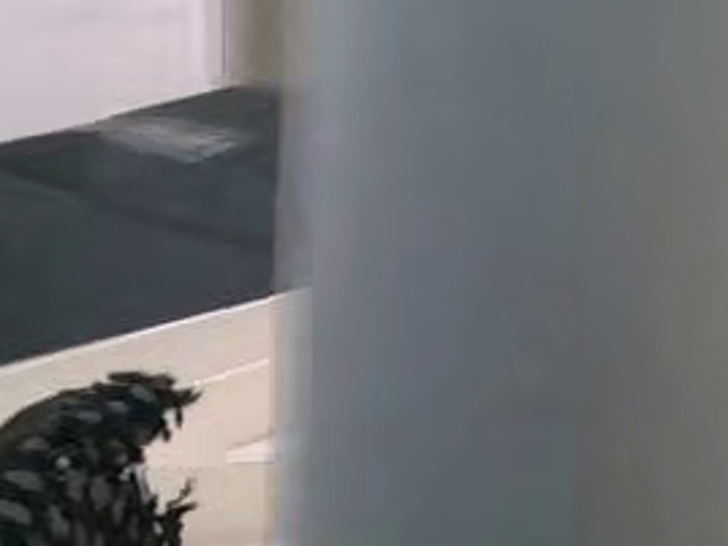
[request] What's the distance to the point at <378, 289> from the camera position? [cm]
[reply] 7.1 centimetres
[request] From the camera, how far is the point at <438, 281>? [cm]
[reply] 6.8 centimetres
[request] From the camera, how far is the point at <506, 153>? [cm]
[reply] 6.5 centimetres
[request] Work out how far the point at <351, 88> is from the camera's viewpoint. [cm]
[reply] 7.0 centimetres
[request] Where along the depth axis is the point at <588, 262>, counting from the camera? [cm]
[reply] 6.5 centimetres
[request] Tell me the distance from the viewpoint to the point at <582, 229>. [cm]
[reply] 6.5 centimetres
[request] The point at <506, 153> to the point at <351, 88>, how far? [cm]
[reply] 1.1 centimetres
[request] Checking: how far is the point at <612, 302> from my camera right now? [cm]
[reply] 6.5 centimetres
